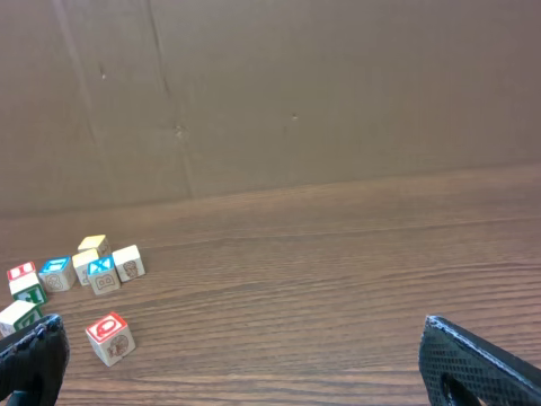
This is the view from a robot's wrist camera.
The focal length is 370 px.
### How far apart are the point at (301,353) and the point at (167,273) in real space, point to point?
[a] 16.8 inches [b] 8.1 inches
[b]

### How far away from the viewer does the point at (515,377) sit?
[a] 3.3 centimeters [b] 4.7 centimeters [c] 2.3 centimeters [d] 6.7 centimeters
[d]

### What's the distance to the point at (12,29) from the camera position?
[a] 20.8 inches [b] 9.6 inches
[a]

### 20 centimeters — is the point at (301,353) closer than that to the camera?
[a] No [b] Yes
[a]

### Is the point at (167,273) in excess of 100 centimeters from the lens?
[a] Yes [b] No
[b]

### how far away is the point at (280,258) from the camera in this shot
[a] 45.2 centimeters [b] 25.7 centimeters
[a]

